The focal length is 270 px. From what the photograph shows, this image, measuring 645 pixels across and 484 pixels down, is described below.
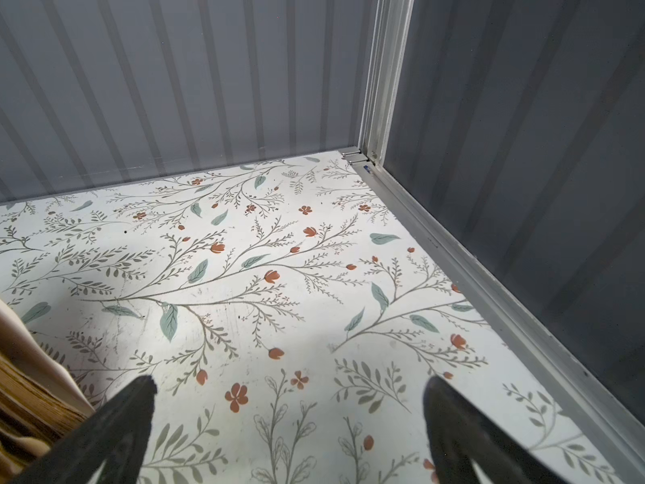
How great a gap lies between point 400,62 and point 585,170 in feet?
0.913

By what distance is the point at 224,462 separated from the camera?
163mm

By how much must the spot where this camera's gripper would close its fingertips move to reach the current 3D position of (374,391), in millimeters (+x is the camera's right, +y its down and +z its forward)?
(48, 50, 106)

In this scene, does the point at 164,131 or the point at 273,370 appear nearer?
the point at 273,370

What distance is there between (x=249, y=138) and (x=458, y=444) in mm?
445

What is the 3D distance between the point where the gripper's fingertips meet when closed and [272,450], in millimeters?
107

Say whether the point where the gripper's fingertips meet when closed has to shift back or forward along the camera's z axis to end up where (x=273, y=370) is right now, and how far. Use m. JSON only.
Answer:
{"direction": "forward", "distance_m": 0.109}

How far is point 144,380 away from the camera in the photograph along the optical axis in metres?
0.081

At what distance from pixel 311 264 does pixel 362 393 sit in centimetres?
12.0

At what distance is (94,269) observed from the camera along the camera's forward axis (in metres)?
0.258

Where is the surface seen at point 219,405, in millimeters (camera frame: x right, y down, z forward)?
(-73, 107, 184)

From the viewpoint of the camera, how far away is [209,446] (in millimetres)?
168

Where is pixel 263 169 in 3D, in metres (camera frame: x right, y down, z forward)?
(-0.096, -0.107, 0.415)

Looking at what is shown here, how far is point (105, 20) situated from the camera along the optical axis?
291 mm

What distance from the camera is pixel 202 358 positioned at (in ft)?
0.672

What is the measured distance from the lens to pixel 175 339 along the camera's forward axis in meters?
0.213

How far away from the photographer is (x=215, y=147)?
0.428 metres

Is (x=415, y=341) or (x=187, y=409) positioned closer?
(x=187, y=409)

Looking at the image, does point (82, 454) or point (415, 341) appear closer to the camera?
point (82, 454)

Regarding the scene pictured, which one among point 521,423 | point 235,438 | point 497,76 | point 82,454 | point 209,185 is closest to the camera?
point 82,454

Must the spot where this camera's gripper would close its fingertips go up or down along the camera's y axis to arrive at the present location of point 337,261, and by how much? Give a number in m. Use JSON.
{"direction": "up", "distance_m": 0.029}

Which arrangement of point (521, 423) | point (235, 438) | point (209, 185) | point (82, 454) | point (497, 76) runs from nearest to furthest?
point (82, 454)
point (235, 438)
point (521, 423)
point (497, 76)
point (209, 185)

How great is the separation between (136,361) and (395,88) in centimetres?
46.6

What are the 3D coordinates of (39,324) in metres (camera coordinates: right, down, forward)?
(-0.251, 0.068, 0.212)

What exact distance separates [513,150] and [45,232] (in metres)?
0.525

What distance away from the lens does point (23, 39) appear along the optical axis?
0.273m

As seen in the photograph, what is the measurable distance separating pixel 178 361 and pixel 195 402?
0.035 m
